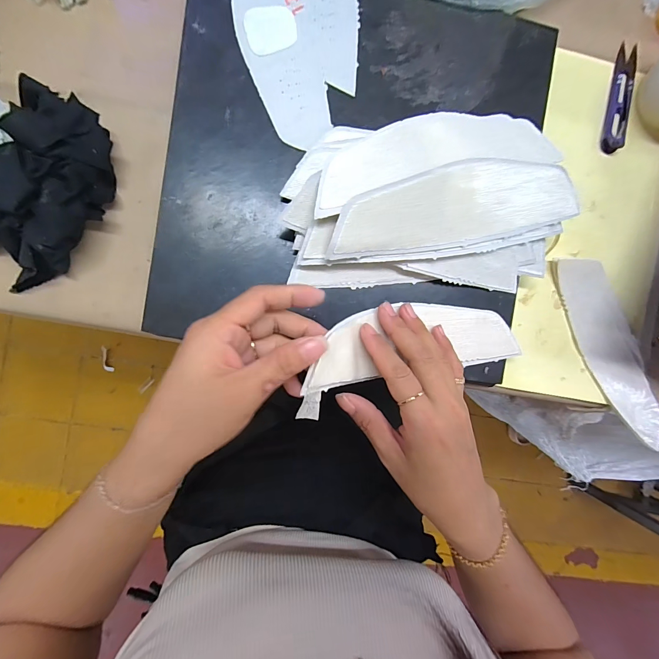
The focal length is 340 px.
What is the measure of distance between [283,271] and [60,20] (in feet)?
0.876

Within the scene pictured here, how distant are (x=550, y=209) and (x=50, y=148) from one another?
366mm

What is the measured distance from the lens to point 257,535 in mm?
315

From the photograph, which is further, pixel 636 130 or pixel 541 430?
pixel 541 430

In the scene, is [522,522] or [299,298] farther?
[522,522]

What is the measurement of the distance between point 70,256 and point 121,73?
0.514ft

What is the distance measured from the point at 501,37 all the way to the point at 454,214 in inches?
6.75

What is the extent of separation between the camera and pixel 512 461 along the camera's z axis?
1141mm

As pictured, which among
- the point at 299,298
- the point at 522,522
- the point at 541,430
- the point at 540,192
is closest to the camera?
the point at 299,298

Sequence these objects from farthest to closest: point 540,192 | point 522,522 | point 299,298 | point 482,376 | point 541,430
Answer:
point 522,522, point 541,430, point 482,376, point 540,192, point 299,298

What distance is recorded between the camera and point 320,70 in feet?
0.871

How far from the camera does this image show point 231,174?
10.40 inches

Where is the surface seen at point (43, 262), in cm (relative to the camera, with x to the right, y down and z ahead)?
(-21.0, -4.9, 25.0)

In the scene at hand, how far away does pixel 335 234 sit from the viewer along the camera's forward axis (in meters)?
0.239

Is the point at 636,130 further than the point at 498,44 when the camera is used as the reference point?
Yes

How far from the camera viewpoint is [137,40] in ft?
0.914

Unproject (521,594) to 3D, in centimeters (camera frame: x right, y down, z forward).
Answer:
(15.3, 21.1, 27.0)

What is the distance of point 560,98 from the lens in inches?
12.72

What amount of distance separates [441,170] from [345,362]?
14.7 cm

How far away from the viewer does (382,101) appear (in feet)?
0.894

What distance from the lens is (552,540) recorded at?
1.155 meters

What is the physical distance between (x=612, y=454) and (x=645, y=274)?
37.6cm

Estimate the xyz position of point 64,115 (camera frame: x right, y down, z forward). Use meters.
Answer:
(-0.191, -0.154, 0.244)
